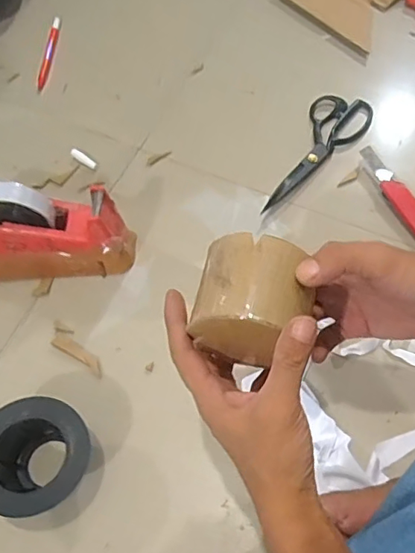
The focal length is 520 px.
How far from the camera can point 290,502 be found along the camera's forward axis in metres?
0.312

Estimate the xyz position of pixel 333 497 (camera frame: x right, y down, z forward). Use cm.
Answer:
(11.0, 19.4, 42.9)

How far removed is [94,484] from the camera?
0.522m

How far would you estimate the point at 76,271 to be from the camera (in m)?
0.643

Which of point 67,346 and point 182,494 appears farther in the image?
point 67,346

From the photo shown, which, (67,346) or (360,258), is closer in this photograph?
(360,258)

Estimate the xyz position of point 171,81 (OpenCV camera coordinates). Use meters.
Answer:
(-0.045, -0.270, 0.805)

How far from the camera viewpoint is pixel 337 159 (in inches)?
26.62

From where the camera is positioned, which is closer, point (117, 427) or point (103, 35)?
point (117, 427)

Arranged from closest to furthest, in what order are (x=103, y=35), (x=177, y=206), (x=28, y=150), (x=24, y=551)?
(x=24, y=551) < (x=177, y=206) < (x=28, y=150) < (x=103, y=35)

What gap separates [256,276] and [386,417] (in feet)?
0.886

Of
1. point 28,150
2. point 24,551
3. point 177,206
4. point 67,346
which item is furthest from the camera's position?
point 28,150

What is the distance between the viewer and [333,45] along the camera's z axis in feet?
2.587

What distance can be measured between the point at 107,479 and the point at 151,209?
0.328 meters

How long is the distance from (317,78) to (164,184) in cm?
28.3

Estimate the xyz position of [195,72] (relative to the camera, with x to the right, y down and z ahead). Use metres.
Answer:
(-0.011, -0.281, 0.796)

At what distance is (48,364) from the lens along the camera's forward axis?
1.953ft

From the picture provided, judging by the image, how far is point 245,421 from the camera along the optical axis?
334 mm

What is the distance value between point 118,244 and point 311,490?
1.214 ft

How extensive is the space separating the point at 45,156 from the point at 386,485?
588 millimetres

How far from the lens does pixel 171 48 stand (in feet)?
2.741

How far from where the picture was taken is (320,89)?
0.778 metres

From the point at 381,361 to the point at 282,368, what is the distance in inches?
10.42
